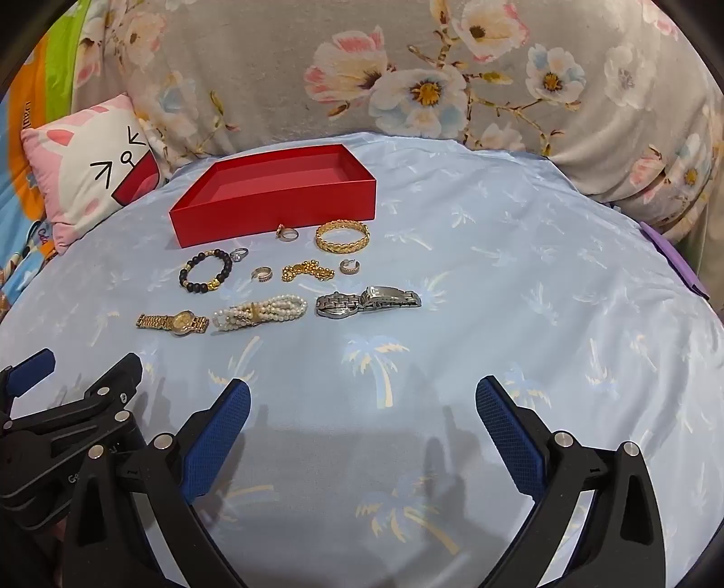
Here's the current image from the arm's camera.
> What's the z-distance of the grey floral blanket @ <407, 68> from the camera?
about 424 mm
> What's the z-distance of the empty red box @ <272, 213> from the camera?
about 284 mm
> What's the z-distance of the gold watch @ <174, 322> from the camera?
about 183 mm
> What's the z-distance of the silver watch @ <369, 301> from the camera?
about 199 mm
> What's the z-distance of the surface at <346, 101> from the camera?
about 496 mm
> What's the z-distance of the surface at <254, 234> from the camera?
about 296 mm
